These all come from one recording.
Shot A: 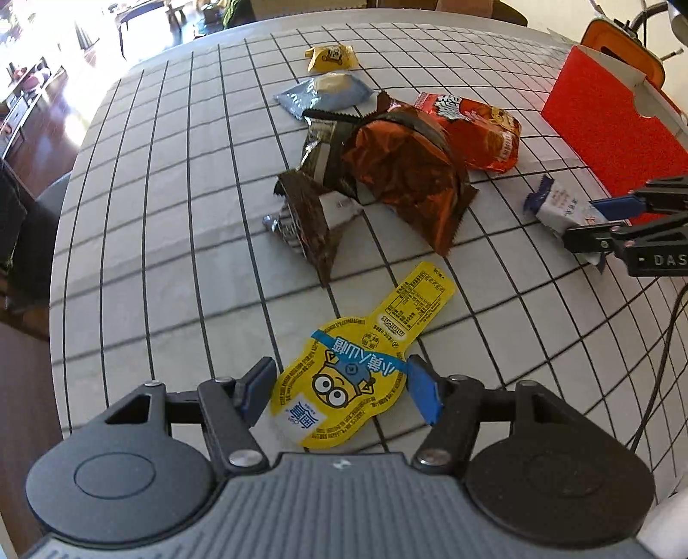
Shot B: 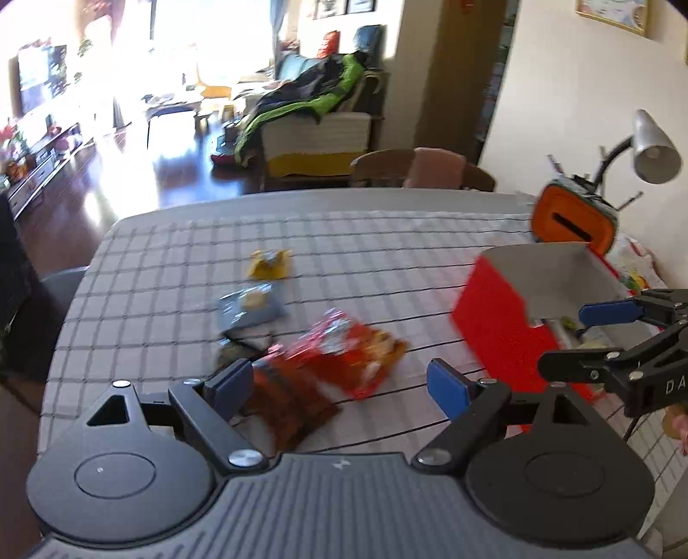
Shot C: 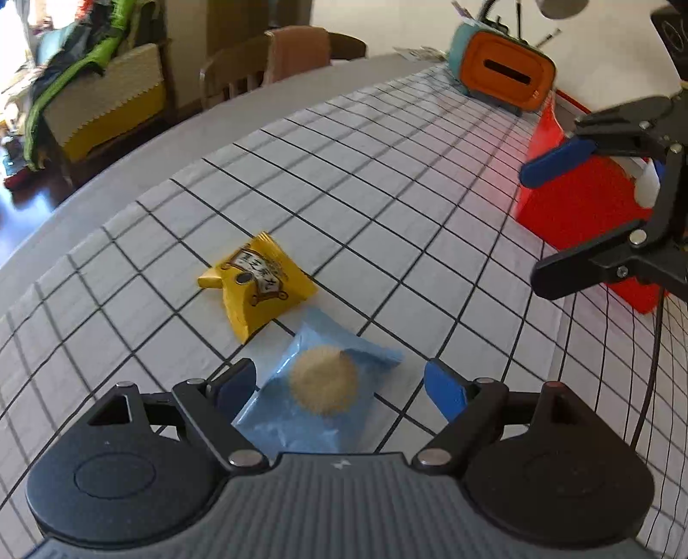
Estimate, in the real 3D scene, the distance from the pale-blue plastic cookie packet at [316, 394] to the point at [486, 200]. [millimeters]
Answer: It comes to 258 millimeters.
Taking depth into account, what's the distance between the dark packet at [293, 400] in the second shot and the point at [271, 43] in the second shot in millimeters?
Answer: Somewhere around 4792 millimeters.
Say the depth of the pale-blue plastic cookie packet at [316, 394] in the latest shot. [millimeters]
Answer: Estimated at 151 millimeters.
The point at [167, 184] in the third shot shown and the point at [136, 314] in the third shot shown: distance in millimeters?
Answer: About 132 millimeters.
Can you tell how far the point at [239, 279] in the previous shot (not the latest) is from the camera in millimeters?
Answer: Roughly 419 millimeters.
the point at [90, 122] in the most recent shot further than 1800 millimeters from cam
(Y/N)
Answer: N
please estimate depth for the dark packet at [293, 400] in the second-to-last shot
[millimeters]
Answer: Roughly 250 millimeters.
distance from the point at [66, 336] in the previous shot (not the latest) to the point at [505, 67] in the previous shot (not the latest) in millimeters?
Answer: Estimated: 3261 millimeters.
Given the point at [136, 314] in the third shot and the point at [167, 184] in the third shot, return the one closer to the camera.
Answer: the point at [136, 314] in the third shot
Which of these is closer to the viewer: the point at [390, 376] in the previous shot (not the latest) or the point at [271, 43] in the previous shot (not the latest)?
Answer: I'd say the point at [390, 376] in the previous shot (not the latest).
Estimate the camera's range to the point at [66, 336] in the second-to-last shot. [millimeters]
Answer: Maybe 299 millimeters.
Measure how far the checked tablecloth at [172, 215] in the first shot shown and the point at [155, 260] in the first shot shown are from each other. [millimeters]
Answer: I'd say 38 millimeters.
